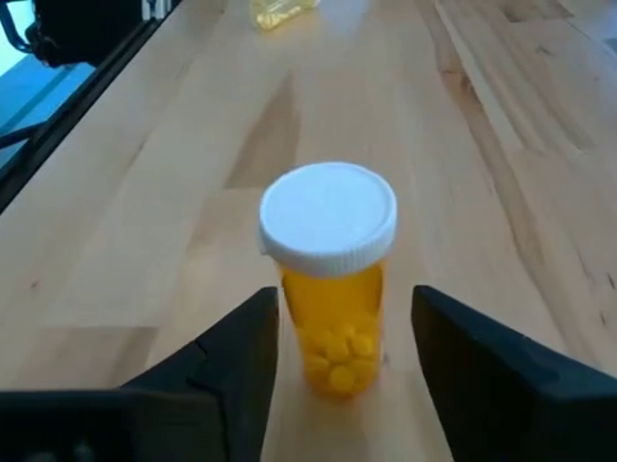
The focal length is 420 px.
1. Give the depth of point (118, 270) relative to the camera. [mm]
156 mm
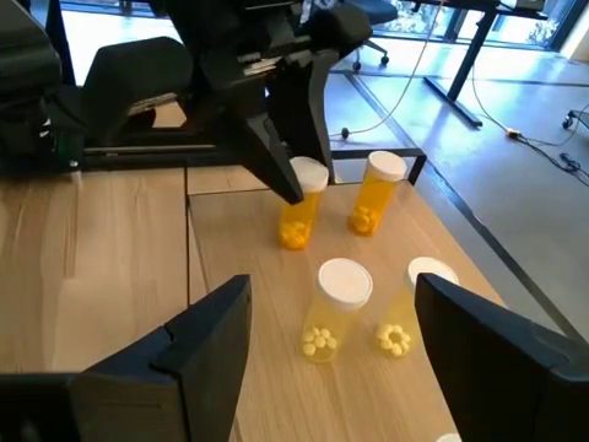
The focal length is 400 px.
2. Give the depth of point (226, 120) relative to the camera. [mm]
234 mm
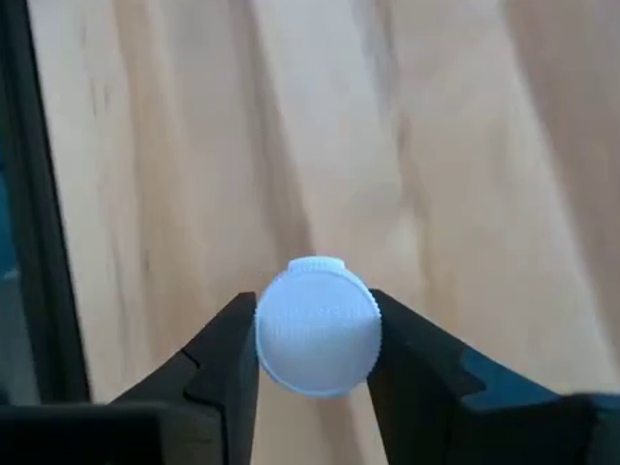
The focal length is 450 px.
3. Give the depth of point (573, 93) relative to the camera. [mm]
169 mm
